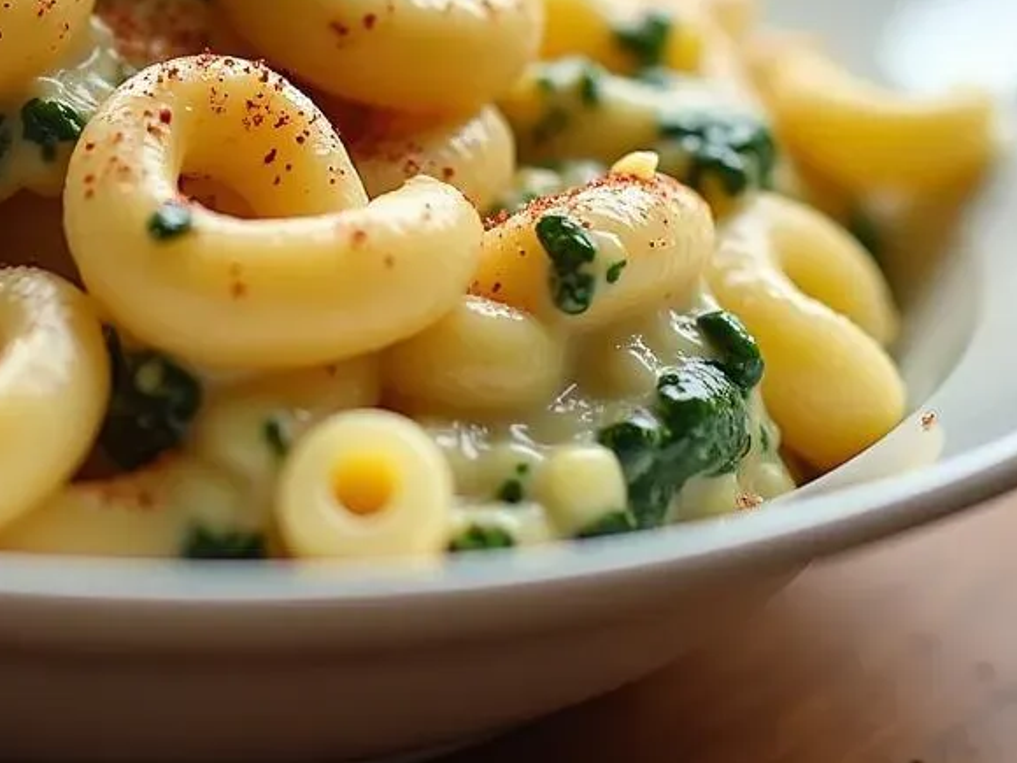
the elbow pasta piece seen at [265, 255] actual length (millimeters) = 37
width (the chopped spinach leaf seen at [679, 439]) (millimeters) = 10
3D dist the chopped spinach leaf seen at [679, 439] to the elbow pasta piece seen at [265, 255] (millimeters) = 47
the elbow pasta piece seen at [265, 255] - width (millimeters) = 26
